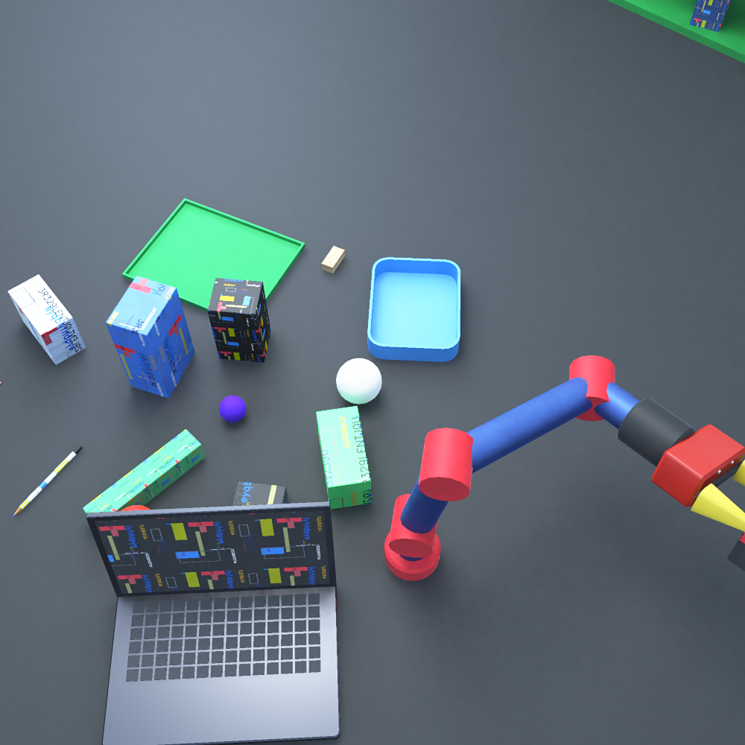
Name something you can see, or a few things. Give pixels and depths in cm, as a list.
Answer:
- box (47, 319): 152.1 cm

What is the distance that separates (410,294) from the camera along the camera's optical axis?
1.649 m

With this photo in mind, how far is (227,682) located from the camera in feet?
4.166

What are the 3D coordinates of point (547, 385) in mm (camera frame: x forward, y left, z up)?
(1546, -287, -21)

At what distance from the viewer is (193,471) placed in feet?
4.795

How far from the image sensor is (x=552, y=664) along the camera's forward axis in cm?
129.3

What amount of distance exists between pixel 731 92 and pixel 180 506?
1.393 meters

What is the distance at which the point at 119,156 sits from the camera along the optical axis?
185.1 centimetres

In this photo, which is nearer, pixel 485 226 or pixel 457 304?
pixel 457 304

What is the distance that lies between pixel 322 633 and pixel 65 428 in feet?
1.769

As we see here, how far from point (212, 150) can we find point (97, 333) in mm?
471

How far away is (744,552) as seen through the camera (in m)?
1.137

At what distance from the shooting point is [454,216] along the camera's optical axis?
175.6cm

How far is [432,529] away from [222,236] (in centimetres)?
73.8

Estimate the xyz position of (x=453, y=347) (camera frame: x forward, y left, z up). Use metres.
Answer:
(1.548, -0.133, 0.041)

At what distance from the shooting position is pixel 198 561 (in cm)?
128.3

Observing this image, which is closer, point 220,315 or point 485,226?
point 220,315

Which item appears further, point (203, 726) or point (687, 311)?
point (687, 311)
